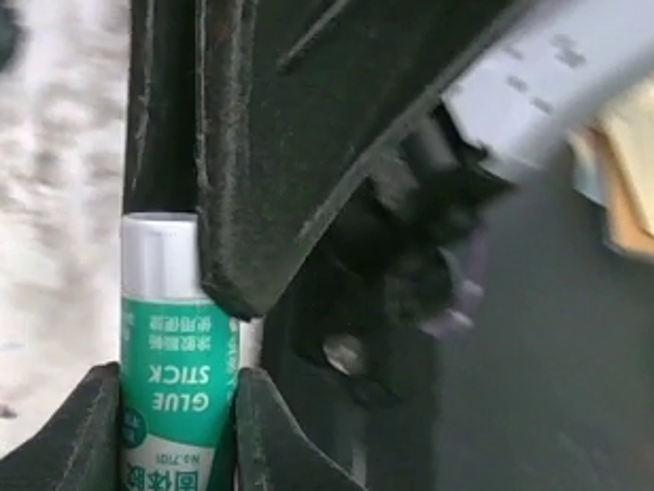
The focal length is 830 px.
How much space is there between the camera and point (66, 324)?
45.4 centimetres

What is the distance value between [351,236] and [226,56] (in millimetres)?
444

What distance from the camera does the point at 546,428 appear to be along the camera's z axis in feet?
2.089

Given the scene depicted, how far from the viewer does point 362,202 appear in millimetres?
554

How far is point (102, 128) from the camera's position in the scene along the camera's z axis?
0.536 meters

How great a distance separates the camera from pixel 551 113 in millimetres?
462

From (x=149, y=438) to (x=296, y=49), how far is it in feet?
0.208

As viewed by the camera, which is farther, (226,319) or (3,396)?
(3,396)

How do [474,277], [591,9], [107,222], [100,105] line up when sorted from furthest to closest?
[474,277], [100,105], [107,222], [591,9]

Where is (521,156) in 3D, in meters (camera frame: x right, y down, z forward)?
(0.104, -0.048, 0.472)

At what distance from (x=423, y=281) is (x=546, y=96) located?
0.178 m

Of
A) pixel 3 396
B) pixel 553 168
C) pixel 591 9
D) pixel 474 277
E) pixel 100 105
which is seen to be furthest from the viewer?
pixel 553 168

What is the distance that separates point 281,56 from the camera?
12.6 centimetres

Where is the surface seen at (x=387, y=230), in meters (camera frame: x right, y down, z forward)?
(0.037, -0.009, 0.544)

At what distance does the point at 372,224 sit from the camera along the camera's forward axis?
1.803ft

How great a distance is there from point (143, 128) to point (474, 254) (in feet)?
1.881

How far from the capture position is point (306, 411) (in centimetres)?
51.7

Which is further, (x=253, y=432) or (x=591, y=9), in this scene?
(x=591, y=9)

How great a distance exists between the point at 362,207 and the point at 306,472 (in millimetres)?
463

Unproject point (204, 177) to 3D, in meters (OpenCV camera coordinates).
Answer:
(-0.018, -0.010, 0.124)

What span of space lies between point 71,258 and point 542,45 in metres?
0.288

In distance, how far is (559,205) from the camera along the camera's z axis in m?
0.792

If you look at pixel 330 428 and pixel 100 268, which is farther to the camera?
pixel 330 428
